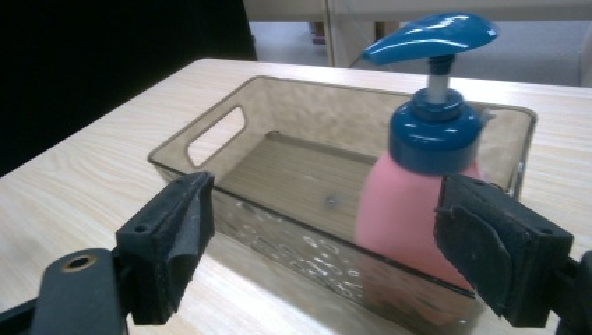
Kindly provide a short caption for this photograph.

Pump bottle in a translucent bin

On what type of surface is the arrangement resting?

A light wood-grain tabletop

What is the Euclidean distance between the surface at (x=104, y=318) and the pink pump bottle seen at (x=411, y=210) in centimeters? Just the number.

12.2

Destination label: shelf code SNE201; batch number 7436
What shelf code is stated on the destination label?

SNE201

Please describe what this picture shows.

A pink bottle with a blue pump top stands inside a translucent plastic bin on a table, with dark gripper fingers visible in the foreground.

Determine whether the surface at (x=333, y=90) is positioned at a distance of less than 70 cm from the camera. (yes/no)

yes

